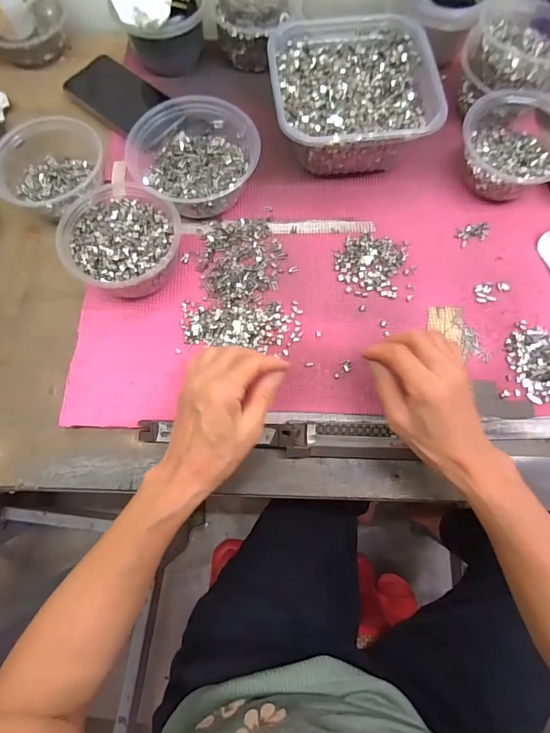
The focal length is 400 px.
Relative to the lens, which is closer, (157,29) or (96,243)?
(96,243)

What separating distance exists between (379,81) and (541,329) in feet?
1.098

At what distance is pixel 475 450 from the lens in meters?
0.315

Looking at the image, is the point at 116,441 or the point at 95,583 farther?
the point at 116,441

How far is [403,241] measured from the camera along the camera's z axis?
0.454 m

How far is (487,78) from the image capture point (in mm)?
446

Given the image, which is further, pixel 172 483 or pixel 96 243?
pixel 96 243

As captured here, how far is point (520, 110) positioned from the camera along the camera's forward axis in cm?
46.6

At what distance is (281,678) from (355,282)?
1.330ft

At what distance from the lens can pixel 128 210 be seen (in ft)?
1.340

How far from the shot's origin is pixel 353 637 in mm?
542

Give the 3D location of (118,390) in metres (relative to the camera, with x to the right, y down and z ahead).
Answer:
(-0.155, 0.024, 0.401)

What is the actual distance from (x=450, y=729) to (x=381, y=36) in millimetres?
782

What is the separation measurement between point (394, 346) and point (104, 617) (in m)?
0.306

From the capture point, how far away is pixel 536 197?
468 mm

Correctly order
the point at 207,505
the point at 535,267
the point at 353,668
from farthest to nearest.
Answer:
the point at 207,505, the point at 535,267, the point at 353,668

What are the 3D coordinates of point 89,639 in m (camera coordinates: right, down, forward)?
(-0.133, 0.196, 0.289)

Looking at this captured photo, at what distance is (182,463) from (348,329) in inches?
8.50

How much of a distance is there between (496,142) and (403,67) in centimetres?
13.8

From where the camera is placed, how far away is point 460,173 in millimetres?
477

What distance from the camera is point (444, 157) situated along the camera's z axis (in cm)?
48.5

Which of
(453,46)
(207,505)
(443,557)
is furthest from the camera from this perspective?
(207,505)

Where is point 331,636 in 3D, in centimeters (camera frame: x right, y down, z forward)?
(7.4, 35.3, 52.4)
